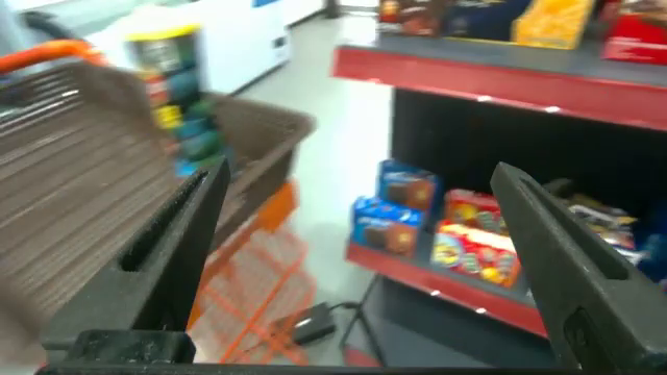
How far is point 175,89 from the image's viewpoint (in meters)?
0.32

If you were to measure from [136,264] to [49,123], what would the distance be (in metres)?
0.70

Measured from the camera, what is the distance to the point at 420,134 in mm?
824

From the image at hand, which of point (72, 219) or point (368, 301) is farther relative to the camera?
point (368, 301)

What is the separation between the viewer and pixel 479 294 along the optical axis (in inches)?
26.01

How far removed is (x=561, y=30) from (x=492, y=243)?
34.6 cm

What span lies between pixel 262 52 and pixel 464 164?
1806 millimetres

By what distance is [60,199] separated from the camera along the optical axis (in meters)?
0.47

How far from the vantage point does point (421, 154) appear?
33.34 inches

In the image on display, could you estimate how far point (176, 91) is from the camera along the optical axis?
0.32 metres

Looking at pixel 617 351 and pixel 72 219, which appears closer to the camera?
pixel 617 351

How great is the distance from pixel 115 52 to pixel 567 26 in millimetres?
1587

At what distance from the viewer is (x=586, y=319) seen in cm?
7.9

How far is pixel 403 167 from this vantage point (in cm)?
75.5

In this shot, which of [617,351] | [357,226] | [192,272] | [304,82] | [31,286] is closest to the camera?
[617,351]

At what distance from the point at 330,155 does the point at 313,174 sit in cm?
15.4

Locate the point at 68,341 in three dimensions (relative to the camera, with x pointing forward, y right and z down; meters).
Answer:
(0.063, -0.049, 0.028)

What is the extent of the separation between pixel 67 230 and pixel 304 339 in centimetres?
74.5

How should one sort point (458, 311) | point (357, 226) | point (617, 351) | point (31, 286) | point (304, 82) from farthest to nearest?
point (304, 82) → point (458, 311) → point (357, 226) → point (31, 286) → point (617, 351)

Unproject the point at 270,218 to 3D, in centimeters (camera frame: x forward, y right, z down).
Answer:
(44.2, -8.2, 3.6)

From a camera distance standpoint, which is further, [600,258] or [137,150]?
[137,150]

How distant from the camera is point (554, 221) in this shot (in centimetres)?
9.7

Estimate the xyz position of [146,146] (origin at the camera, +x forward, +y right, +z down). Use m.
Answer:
(0.546, -0.300, -0.069)
